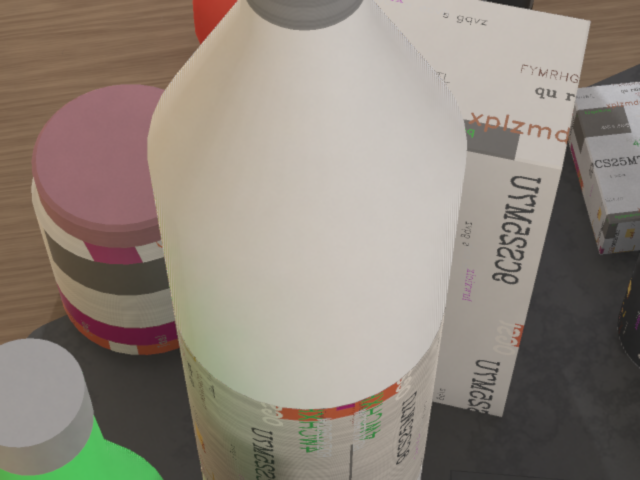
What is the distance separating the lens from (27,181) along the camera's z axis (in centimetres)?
67.4

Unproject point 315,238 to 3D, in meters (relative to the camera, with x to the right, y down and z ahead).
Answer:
(-0.001, 0.000, 0.365)

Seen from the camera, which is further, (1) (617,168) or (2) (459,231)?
(1) (617,168)

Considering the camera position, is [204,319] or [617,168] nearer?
[204,319]

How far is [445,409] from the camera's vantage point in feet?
1.99

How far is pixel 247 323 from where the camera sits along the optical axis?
1.305 ft

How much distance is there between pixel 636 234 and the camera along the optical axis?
637 mm

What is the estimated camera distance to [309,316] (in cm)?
38.8

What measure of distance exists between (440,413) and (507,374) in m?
0.05

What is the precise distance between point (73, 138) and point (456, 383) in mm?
184

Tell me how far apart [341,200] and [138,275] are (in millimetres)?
215

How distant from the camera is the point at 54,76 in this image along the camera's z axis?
0.71 m

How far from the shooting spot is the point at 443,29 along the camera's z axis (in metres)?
0.48

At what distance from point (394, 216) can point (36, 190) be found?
239mm

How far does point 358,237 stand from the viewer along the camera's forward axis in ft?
1.21

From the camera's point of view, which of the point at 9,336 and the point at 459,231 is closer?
the point at 459,231

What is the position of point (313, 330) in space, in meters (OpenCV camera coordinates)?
(-0.002, 0.025, 0.395)

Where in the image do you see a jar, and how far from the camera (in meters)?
(105, 219), 0.540 meters
